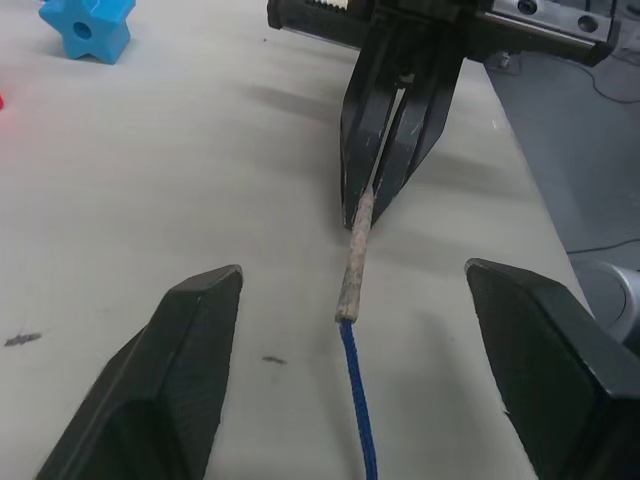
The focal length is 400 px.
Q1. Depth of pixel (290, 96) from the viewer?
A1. 18.9 cm

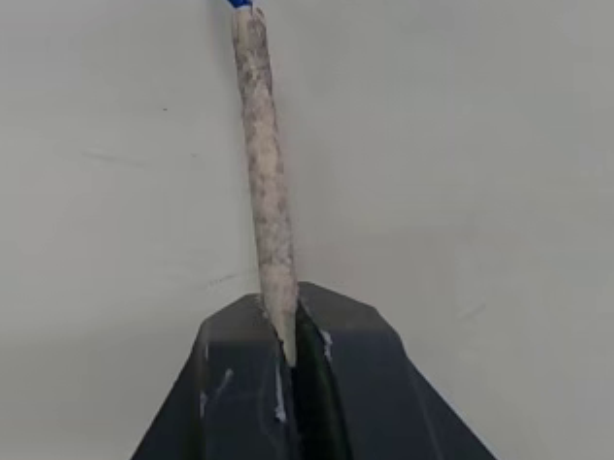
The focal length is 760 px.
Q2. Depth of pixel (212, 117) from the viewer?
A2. 11.9 cm

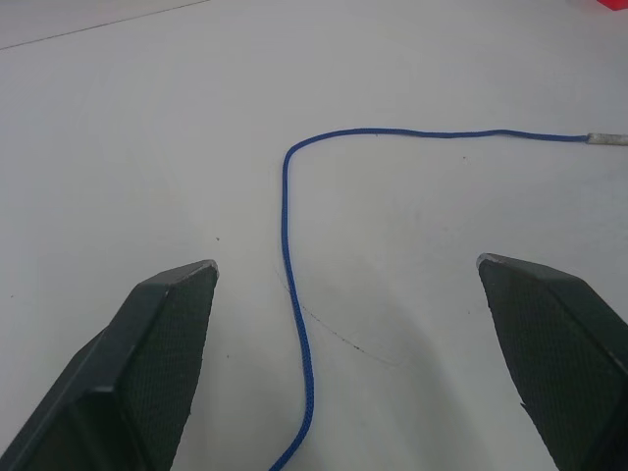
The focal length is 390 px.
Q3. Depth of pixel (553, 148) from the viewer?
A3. 20.5 cm

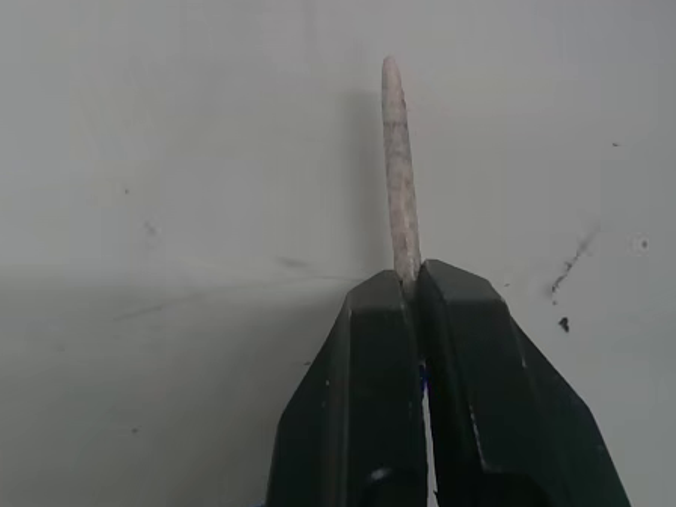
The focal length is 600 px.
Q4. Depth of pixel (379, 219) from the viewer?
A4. 11.6 cm

